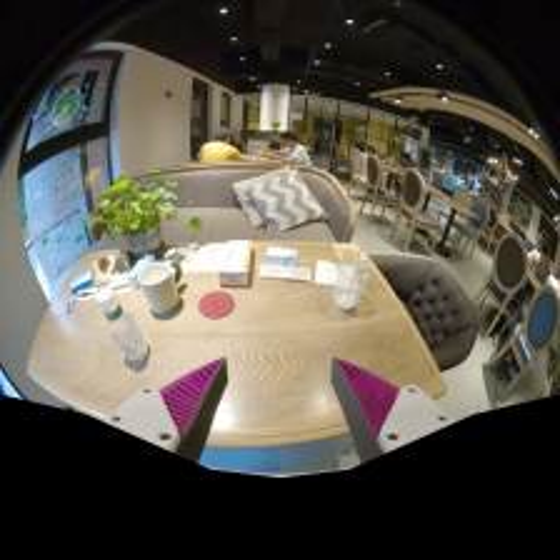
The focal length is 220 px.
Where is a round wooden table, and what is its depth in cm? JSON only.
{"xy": [263, 351], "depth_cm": 41.7}
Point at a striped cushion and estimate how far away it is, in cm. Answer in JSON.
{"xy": [281, 198], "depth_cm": 129.0}
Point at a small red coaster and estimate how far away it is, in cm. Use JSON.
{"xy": [218, 306], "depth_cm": 50.4}
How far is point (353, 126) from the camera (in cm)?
481.3
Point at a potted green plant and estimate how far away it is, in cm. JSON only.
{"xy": [133, 211], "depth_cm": 50.7}
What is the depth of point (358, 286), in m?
0.47
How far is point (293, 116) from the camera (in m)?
4.72
